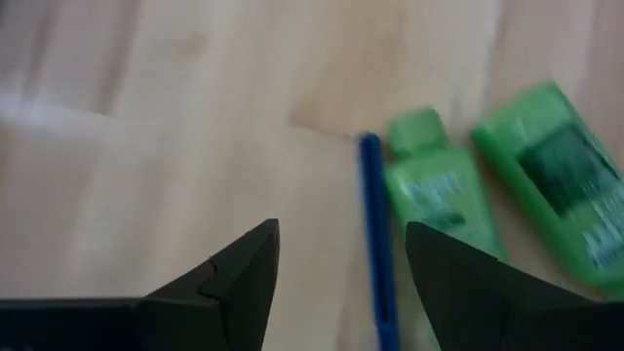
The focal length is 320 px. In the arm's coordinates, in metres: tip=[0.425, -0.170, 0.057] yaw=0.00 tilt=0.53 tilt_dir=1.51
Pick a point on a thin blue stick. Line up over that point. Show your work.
Thin blue stick: at (375, 244)
Going straight down, the gripper lands at: (333, 234)
Offset right in the picture ≈ 0.018 m
Offset up in the picture ≈ -0.004 m
Picture right, in the arm's axes = (cos(yaw), sin(yaw)) = (cos(0.00), sin(0.00)) = (1.000, 0.000)
Picture up, in the arm's axes = (-sin(yaw), cos(yaw)) = (0.000, 1.000)
Move = offset right · picture right + offset up · picture up = 0.018 · (1.000, 0.000) + (-0.004) · (0.000, 1.000) = (0.018, -0.004) m
Target = tip + move = (0.425, -0.170) + (0.018, -0.004) = (0.443, -0.174) m
Distance to move = √(0.018² + (-0.004)²) = 0.018 m
Lined up before moving (within 0.02 m)? 0.018 < 0.02, so yes
